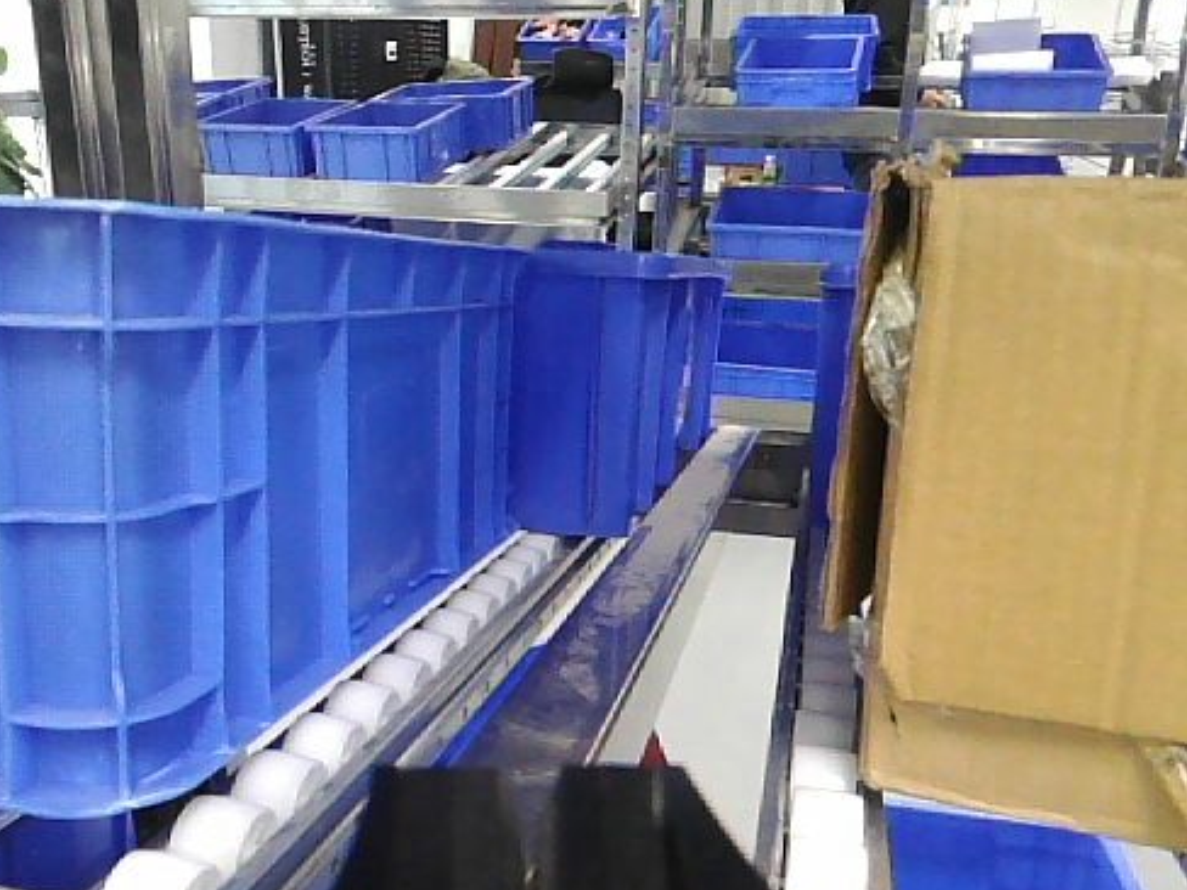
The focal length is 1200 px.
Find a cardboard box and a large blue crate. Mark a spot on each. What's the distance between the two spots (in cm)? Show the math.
Cardboard box: at (1071, 531), depth ≈ 39.2 cm
Large blue crate: at (103, 468), depth ≈ 35.1 cm
Offset across the image ≈ 29.9 cm
Depth offset = 39.2 - 35.1 = 4.1 cm
Distance = √(offset across the image² + depth offset²) = √(29.9² + 4.1²) = 30.2 cm
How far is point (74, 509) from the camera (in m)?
0.354
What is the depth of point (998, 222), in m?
0.388
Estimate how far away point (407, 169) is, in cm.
313.9
